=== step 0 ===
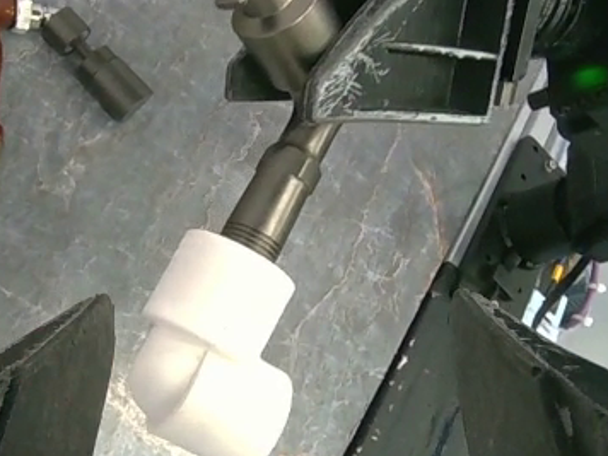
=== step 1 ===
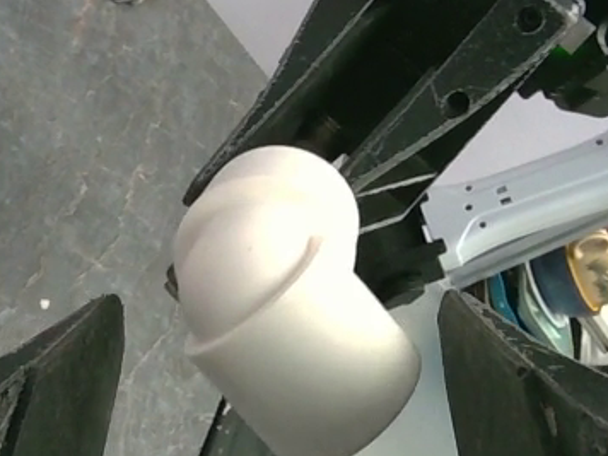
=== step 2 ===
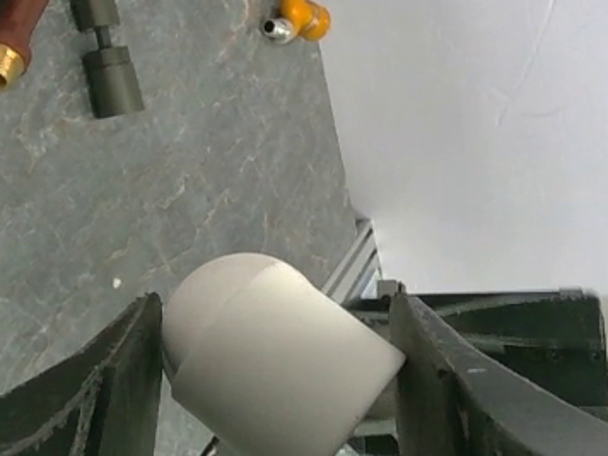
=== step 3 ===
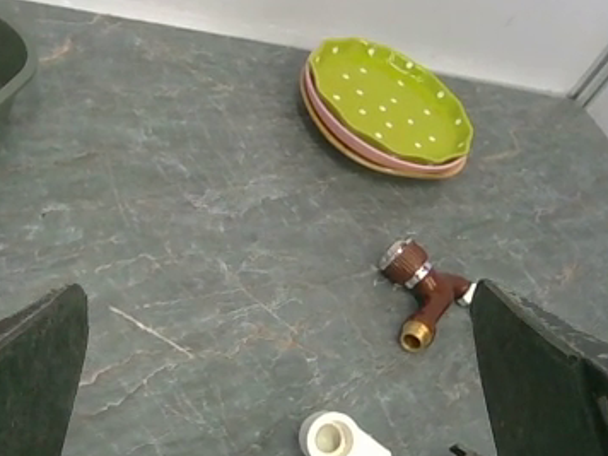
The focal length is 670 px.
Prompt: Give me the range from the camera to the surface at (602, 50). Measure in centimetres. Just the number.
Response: 101.5

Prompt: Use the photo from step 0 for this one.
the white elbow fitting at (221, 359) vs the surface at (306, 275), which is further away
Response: surface at (306, 275)

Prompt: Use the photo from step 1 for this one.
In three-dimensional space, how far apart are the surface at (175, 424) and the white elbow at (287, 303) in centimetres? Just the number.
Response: 38.0

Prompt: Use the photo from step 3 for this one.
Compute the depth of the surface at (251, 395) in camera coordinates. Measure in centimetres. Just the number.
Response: 46.3

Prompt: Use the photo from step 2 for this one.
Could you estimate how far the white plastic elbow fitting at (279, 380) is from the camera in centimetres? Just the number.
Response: 11.4

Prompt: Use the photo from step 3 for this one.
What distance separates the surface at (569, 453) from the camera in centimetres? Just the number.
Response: 10.2

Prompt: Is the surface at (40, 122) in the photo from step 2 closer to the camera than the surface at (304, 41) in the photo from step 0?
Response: No.

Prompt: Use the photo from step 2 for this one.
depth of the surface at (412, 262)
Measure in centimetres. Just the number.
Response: 89.7

